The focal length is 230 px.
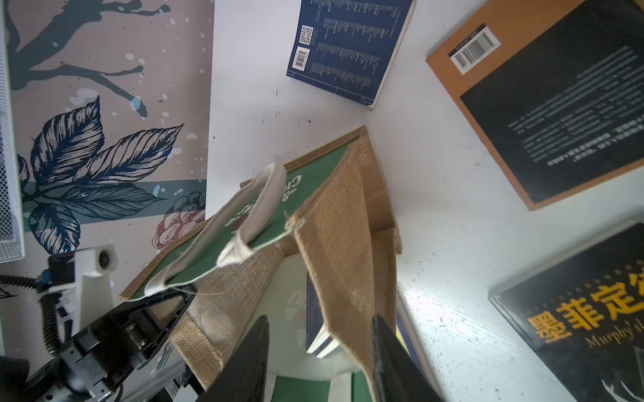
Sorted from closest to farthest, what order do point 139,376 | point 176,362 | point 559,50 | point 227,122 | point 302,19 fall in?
point 559,50 < point 302,19 < point 227,122 < point 139,376 < point 176,362

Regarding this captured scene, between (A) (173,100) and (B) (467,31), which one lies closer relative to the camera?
(B) (467,31)

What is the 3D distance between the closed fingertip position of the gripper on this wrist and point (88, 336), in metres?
0.27

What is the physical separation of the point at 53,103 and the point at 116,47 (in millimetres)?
153

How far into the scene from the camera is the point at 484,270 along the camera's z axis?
11.23 inches

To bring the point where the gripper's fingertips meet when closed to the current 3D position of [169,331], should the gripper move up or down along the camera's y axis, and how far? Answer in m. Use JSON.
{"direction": "down", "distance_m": 0.093}

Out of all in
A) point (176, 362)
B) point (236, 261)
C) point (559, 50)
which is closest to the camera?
point (236, 261)

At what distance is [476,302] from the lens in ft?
0.96

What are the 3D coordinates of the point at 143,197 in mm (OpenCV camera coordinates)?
(-437, -4, 557)

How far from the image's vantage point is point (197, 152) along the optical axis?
639 millimetres

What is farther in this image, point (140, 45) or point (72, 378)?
point (140, 45)

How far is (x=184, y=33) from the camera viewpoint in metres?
0.55

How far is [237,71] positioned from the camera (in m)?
0.51

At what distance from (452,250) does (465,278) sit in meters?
0.04

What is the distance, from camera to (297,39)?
399 mm

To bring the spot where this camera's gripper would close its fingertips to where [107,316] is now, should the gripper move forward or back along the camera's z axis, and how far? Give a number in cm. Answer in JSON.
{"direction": "forward", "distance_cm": 14.2}

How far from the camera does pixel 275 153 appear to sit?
468 mm

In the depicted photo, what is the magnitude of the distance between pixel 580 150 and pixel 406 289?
24.4 cm

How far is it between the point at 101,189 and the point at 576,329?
800 mm

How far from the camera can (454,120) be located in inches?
11.36

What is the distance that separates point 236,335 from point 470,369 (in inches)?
12.57

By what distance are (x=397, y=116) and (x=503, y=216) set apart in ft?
0.59

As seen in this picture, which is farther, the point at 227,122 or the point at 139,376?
the point at 139,376

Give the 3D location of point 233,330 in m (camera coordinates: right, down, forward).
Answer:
(-0.117, 0.166, 0.306)

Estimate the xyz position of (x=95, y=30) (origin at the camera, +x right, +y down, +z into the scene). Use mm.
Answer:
(-429, -301, 431)

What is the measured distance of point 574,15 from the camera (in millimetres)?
212

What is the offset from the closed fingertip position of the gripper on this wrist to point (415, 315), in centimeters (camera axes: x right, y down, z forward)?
(14.3, 11.3, 24.3)
